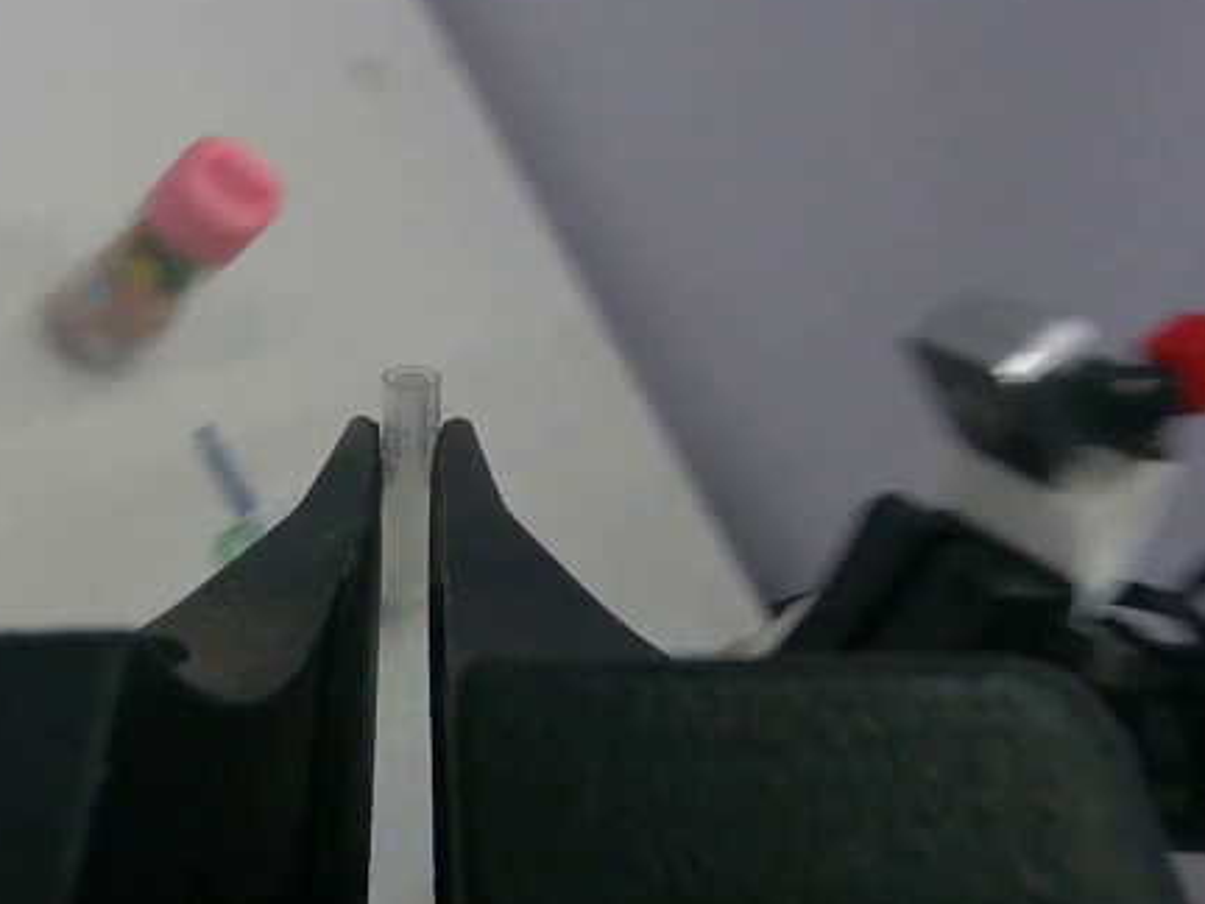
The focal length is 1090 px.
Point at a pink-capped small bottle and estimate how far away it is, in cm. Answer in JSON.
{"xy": [218, 196], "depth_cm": 42.5}
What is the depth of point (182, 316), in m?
0.564
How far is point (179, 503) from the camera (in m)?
0.504
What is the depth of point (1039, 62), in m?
0.607
